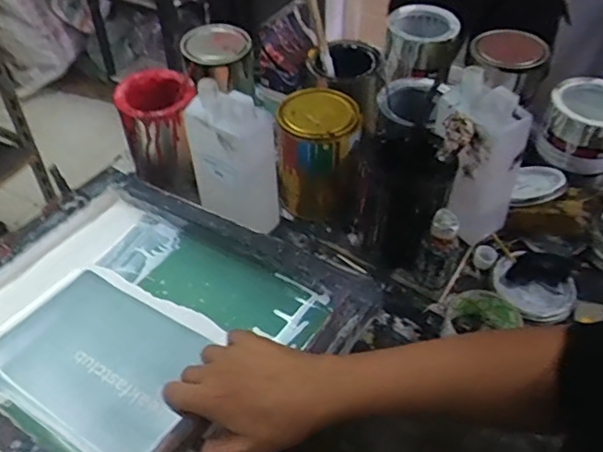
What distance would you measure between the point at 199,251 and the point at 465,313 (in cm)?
34.2

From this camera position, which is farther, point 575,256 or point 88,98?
point 88,98

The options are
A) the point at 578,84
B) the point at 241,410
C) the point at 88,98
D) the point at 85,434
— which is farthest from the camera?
the point at 88,98

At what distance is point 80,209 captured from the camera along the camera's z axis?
0.785m

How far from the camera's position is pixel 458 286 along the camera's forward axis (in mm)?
757

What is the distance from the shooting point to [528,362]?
1.544 feet

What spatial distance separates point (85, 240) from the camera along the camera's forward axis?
0.757 metres

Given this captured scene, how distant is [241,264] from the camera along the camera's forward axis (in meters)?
0.695

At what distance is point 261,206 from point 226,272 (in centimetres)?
10.3

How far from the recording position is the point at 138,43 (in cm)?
215.9

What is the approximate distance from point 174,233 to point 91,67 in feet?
6.417

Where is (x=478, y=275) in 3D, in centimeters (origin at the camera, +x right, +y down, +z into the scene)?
(23.6, 6.6, 75.5)

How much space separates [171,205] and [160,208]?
1.8 cm

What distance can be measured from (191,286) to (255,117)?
0.717 ft

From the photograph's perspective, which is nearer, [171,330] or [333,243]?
[171,330]

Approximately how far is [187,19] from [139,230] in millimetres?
1479

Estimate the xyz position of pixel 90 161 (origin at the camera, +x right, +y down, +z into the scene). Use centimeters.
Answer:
(-84.7, -25.8, 227.9)

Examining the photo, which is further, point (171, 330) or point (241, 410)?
point (171, 330)

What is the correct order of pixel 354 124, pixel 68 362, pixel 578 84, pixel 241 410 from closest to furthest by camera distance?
pixel 241 410 < pixel 68 362 < pixel 354 124 < pixel 578 84

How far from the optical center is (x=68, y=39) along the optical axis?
7.683 ft

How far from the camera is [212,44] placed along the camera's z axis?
865 millimetres

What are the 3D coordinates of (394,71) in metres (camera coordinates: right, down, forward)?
(0.149, -0.249, 0.914)

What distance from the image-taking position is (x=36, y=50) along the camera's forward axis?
235.2 cm
